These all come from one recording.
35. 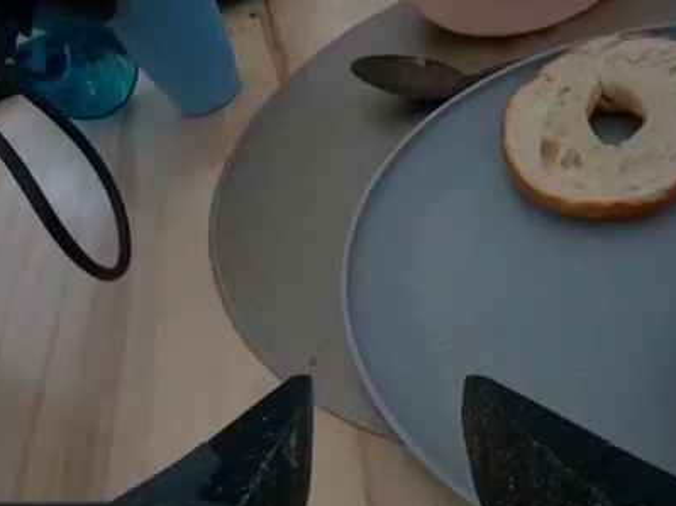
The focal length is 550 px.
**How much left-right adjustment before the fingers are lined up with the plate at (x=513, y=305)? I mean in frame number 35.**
Right 5.7 cm.

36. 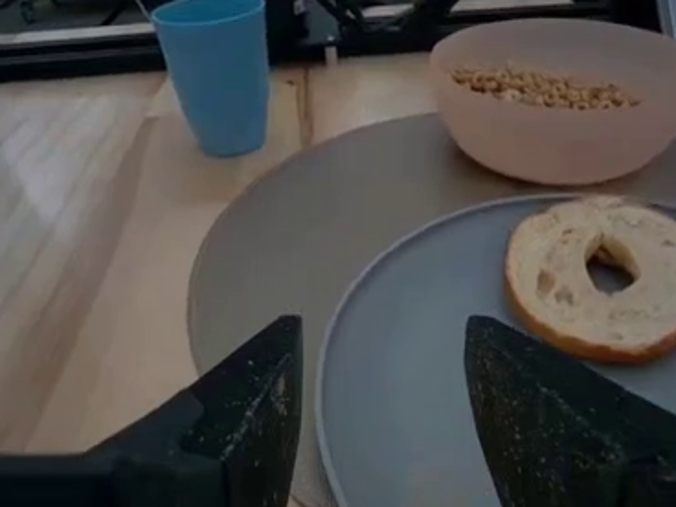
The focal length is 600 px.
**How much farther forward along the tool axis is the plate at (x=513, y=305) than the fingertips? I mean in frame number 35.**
11.4 cm.

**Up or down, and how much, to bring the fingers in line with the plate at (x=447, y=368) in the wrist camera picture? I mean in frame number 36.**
Down 8.4 cm.

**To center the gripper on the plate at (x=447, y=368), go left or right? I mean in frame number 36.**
Right.

